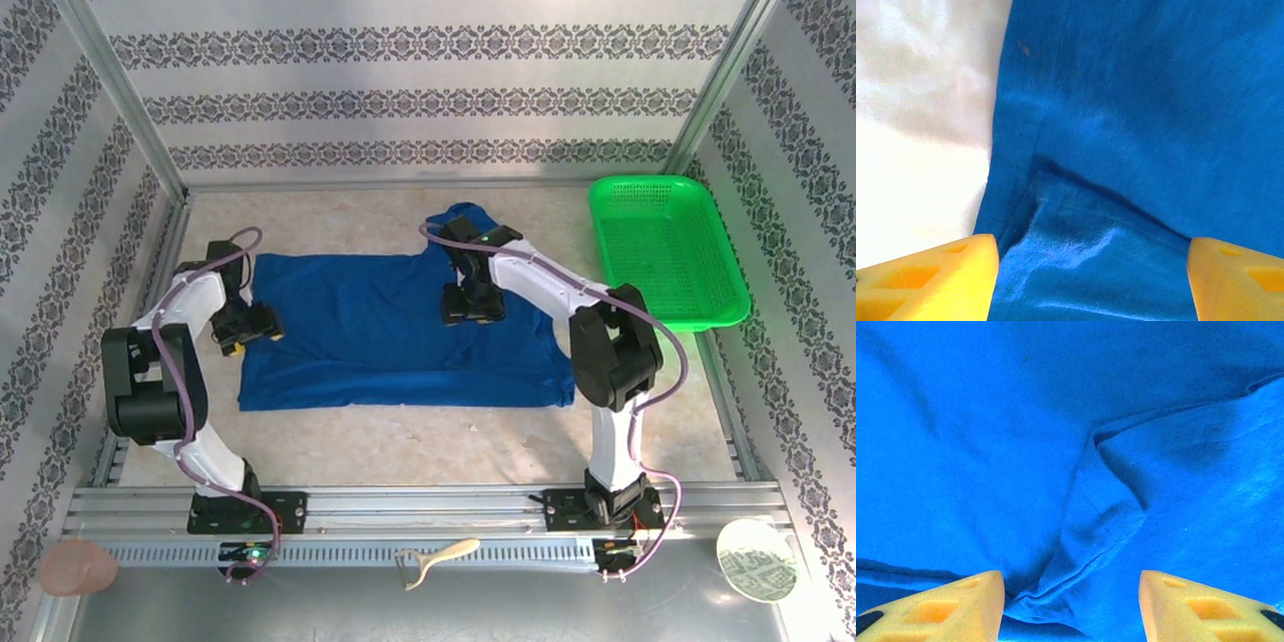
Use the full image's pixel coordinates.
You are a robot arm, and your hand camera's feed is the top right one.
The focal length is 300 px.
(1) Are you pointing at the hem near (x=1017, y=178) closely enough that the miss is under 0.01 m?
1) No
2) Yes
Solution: 1
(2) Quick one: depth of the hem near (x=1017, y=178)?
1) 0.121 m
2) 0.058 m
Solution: 1
